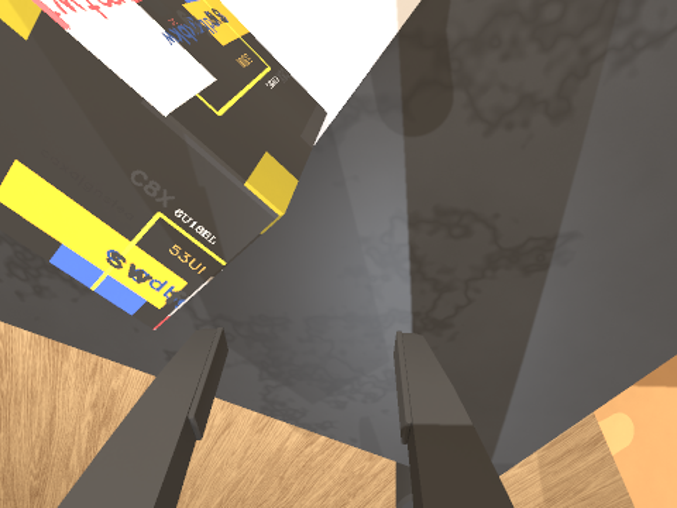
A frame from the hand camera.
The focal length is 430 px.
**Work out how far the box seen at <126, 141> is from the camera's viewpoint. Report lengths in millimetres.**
The depth is 108 millimetres.

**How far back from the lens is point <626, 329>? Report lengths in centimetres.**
About 24.4 centimetres.

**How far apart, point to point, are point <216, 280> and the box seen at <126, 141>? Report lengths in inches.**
About 6.1 inches apart.

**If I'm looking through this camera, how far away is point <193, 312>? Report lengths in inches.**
Around 10.8 inches.

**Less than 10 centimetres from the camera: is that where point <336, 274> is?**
no

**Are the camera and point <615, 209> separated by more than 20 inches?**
no

